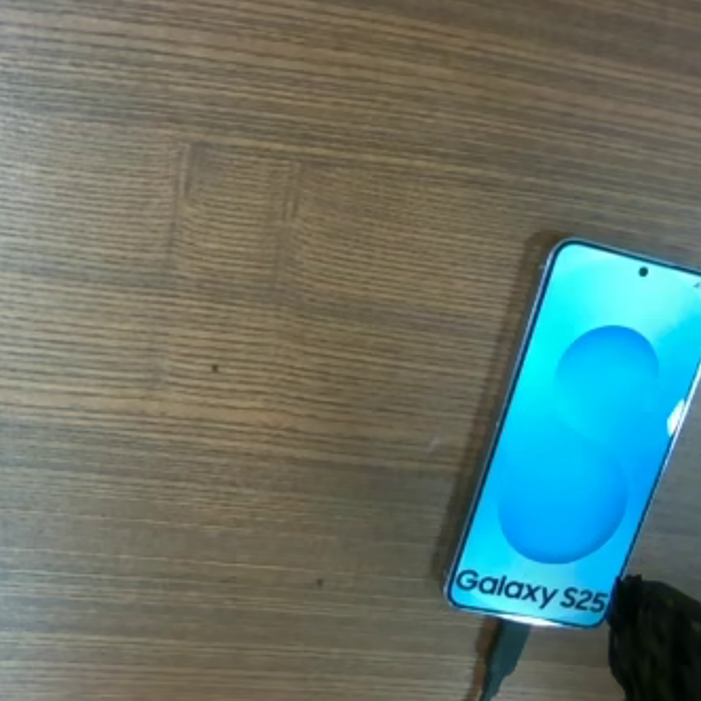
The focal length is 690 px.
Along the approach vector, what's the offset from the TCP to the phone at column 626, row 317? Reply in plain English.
Measured along the approach axis, the fingertips are short of the phone at column 626, row 317 by 0.157 metres.

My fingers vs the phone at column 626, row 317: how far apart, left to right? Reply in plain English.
I need to move sideways to line up with the phone at column 626, row 317, and the move is 0.115 metres right.

